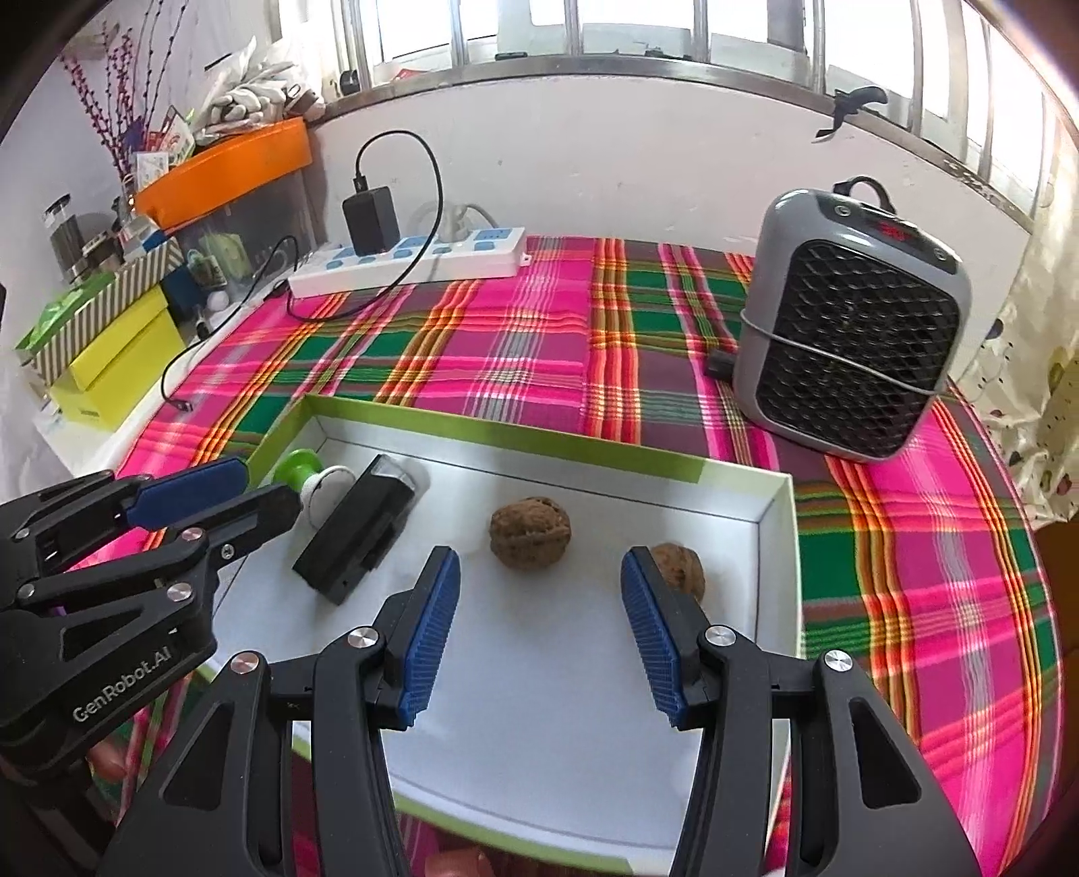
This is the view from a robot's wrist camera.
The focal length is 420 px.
Q1. Horizontally, relative to the white power strip, is the small walnut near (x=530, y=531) left or right in the picture?
A1. right

Q2. The white power strip is the destination. Which way should the grey fan heater be pushed: left or right?
A2. left

Q3. Camera-relative depth: does the white power strip move closer or farther to get to the grey fan heater?
A3. closer

Q4. Would the small walnut be too wide to fit between fingers spread 0.5 in apart? True or false?
A4. True

Q5. In the picture, does the path from the small walnut to the white power strip go down or up?
A5. up

Q6. Judging by depth from the camera, is the white power strip farther or closer than the small walnut?
A6. farther

